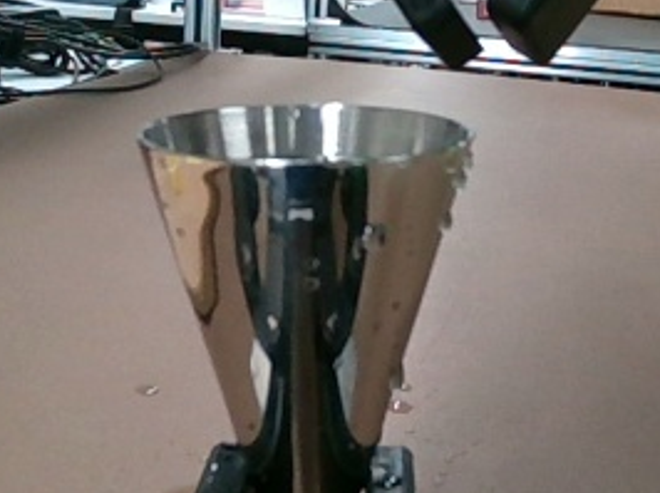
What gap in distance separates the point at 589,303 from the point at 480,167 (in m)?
0.301

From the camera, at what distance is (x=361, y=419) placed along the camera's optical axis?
0.129 metres

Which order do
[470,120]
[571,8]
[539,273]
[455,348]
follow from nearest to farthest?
1. [571,8]
2. [455,348]
3. [539,273]
4. [470,120]

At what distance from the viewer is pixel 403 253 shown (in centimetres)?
11.7

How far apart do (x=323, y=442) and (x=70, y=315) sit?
32.7cm

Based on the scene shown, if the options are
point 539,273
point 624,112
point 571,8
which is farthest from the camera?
point 624,112

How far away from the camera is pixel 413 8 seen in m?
0.212

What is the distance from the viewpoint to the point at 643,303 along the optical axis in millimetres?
483

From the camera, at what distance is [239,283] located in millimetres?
116

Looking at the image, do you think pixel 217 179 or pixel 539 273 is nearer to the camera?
pixel 217 179

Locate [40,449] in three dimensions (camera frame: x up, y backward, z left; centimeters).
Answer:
(-6.6, -32.7, 9.4)

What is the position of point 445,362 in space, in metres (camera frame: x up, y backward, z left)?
(-0.048, -0.408, -0.048)

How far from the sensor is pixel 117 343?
1.339 feet

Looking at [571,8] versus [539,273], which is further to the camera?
[539,273]

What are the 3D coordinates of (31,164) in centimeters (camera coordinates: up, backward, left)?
(5.9, -69.2, 21.3)

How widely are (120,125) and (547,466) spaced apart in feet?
1.935

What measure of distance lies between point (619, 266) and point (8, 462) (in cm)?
34.8

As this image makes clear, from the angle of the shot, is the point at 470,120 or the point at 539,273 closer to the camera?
the point at 539,273

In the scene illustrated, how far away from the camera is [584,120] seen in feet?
3.295

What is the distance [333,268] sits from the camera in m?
0.114

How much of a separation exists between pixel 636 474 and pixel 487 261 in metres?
0.219

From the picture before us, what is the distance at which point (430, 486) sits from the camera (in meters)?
0.317

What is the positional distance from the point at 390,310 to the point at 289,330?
13mm
